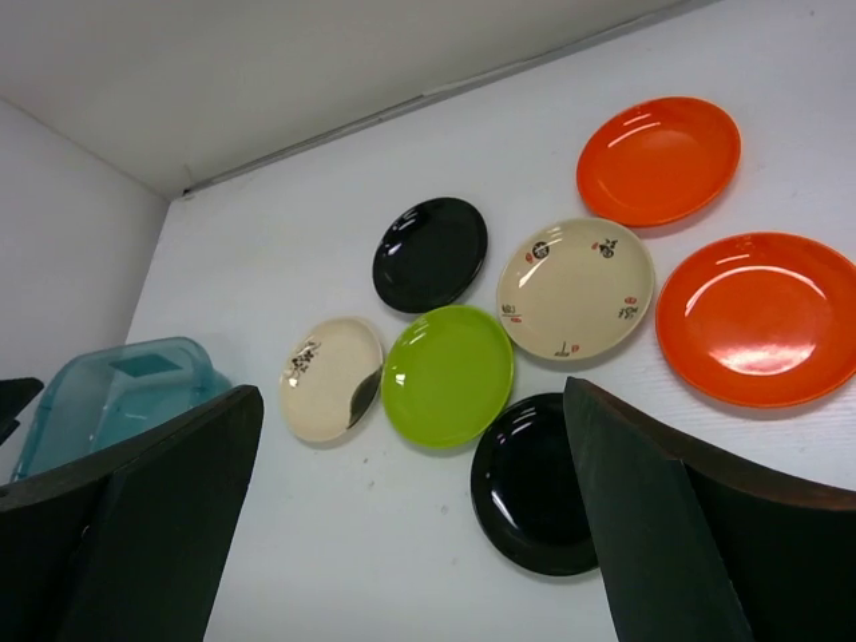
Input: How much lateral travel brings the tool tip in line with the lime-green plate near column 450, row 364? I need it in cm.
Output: 2.7 cm right
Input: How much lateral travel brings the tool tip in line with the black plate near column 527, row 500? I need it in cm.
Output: 8.9 cm right
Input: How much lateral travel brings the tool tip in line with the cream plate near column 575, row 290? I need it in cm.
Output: 14.8 cm right
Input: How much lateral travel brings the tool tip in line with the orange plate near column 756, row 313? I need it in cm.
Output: 27.0 cm right
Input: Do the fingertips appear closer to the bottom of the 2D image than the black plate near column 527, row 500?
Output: no
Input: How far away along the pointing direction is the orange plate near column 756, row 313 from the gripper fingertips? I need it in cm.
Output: ~19.7 cm
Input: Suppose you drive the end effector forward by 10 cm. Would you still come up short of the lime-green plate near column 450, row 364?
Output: yes
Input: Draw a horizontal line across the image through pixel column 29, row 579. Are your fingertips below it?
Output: no
